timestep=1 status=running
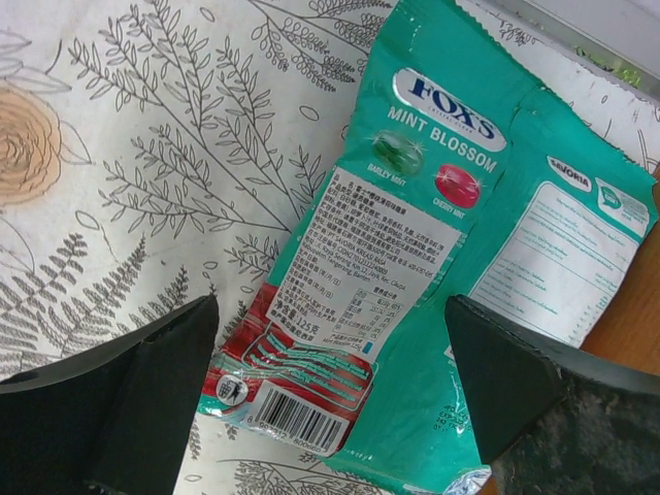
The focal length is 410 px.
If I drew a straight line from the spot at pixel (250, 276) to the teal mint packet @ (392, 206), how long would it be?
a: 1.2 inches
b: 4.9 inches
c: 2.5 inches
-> c
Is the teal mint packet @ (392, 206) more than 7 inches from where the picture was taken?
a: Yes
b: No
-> b
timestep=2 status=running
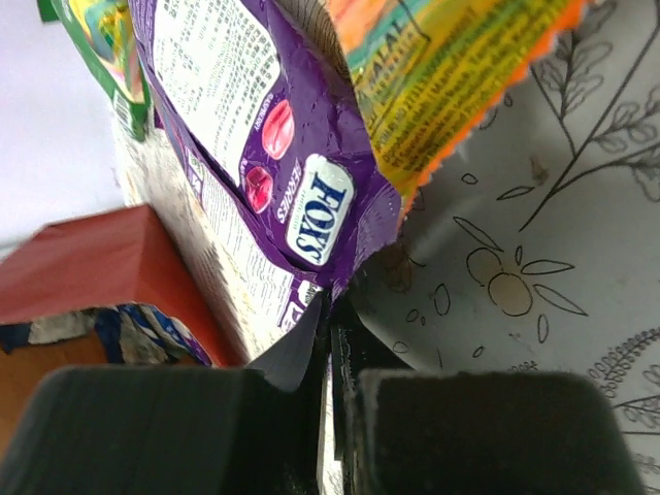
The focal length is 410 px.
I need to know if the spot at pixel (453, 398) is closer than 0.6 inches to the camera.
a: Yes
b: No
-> b
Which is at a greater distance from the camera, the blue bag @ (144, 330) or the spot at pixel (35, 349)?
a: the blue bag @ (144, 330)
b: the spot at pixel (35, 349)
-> a
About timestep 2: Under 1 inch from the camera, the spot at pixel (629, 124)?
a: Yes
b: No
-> b
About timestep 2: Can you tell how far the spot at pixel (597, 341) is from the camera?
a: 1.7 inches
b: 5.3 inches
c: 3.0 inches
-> c
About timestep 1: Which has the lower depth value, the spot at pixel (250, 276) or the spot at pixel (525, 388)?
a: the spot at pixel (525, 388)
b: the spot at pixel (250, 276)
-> a
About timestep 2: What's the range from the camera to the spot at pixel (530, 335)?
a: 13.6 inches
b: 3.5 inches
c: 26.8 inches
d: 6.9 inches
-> b
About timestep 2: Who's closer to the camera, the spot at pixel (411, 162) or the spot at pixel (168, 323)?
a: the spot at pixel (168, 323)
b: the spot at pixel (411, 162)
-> b
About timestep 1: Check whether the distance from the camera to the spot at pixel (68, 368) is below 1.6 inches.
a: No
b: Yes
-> a
